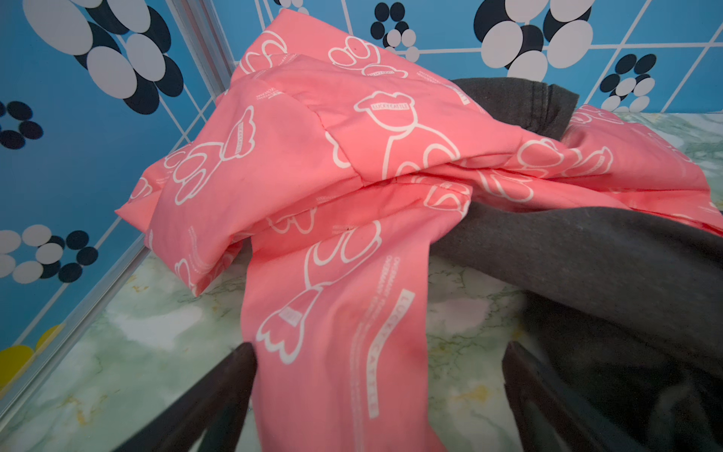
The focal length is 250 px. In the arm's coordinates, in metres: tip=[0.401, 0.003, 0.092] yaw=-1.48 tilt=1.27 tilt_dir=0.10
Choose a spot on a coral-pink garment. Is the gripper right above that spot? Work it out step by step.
Coral-pink garment: pixel (342, 157)
Where the gripper would land: (373, 357)
Offset right in the image: about -0.013 m
Offset up in the image: about 0.070 m
Image right, in the arm's axes = (cos(yaw), sin(yaw)) = (cos(-1.48), sin(-1.48)) = (0.091, -0.996)
Image up, in the arm's axes = (-sin(yaw), cos(yaw)) = (0.996, 0.091)
Move = offset right * image right + offset up * image up = -0.013 * (0.091, -0.996) + 0.070 * (0.996, 0.091) = (0.069, 0.019) m
New position = tip + move = (0.401, 0.003) + (0.069, 0.019) = (0.470, 0.022) m
Distance to move = sqrt(0.069^2 + 0.019^2) = 0.072 m
Lined up (within 0.02 m)? 0.072 >= 0.02, so no
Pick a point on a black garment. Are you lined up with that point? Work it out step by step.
Black garment: pixel (626, 266)
Where the gripper would land: (373, 357)
Offset right in the image: about 0.114 m
Offset up in the image: about 0.033 m
Image right, in the arm's axes = (cos(yaw), sin(yaw)) = (cos(-1.48), sin(-1.48)) = (0.091, -0.996)
Image up, in the arm's axes = (-sin(yaw), cos(yaw)) = (0.996, 0.091)
Move = offset right * image right + offset up * image up = 0.114 * (0.091, -0.996) + 0.033 * (0.996, 0.091) = (0.043, -0.111) m
New position = tip + move = (0.401, 0.003) + (0.043, -0.111) = (0.444, -0.108) m
Distance to move = sqrt(0.043^2 + (-0.111)^2) = 0.119 m
Lined up (within 0.02 m)? 0.119 >= 0.02, so no
